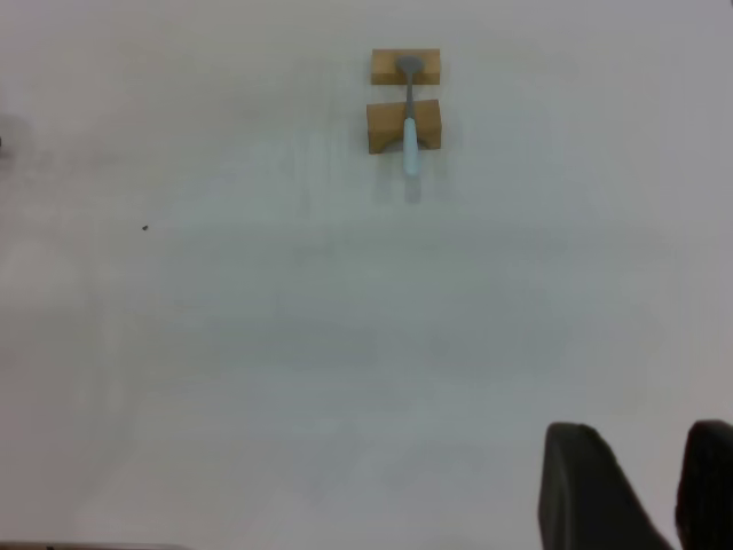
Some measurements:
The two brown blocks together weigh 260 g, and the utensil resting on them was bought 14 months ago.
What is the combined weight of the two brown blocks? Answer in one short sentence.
The two brown blocks together weigh 260 g.

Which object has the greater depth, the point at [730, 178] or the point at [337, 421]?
point at [730, 178]

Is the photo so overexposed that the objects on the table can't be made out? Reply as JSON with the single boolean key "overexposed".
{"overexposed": false}

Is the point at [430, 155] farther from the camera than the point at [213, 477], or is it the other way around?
point at [430, 155]

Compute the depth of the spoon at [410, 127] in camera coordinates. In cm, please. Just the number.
55.9

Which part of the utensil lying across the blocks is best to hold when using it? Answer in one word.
Handle

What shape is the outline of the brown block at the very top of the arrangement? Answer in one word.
Rectangle

